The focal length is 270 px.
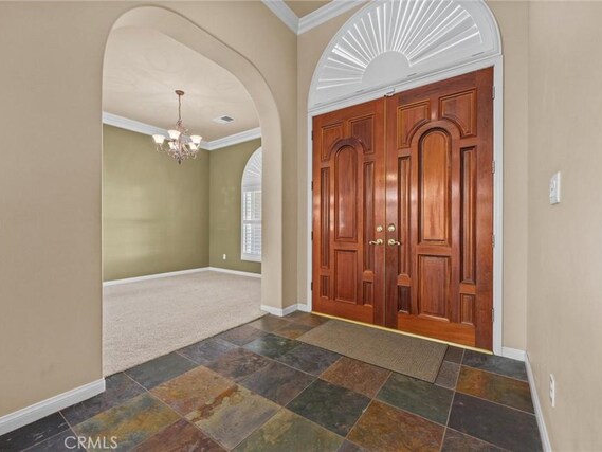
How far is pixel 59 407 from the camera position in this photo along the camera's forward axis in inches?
61.5

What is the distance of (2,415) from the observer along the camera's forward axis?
4.55 feet

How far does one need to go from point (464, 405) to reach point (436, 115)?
7.43ft

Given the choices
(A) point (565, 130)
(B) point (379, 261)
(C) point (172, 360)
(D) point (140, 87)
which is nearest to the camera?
(A) point (565, 130)

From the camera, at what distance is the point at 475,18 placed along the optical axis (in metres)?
2.36

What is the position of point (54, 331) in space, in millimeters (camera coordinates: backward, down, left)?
(-1551, 613, 1429)

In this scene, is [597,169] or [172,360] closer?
[597,169]

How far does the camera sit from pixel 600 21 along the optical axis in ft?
2.59

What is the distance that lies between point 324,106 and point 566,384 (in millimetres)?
3019

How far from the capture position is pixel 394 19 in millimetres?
2713

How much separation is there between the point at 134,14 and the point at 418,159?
2.57 m

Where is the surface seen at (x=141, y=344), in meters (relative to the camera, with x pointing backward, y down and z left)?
(-2.47, 1.08, 1.46)

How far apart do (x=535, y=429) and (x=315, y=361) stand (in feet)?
4.36

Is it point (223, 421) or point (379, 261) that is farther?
point (379, 261)

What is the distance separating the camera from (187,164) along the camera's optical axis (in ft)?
20.9

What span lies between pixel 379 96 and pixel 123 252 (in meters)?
5.32

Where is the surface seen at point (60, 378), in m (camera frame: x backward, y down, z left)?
(-1.58, 0.90, 1.42)

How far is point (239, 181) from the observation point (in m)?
6.34

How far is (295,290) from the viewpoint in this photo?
345 cm

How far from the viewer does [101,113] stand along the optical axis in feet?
5.70

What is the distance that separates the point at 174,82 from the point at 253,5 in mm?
1732

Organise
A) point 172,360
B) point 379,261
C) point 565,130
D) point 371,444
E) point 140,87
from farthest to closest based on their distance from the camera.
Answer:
point 140,87
point 379,261
point 172,360
point 371,444
point 565,130

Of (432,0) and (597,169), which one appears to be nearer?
(597,169)
